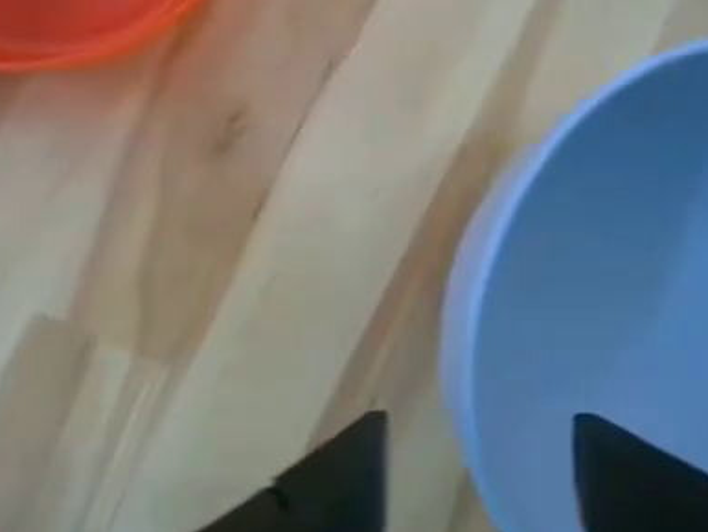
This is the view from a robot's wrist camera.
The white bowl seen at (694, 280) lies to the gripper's right.
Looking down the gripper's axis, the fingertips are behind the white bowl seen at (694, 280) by 0.10 metres.
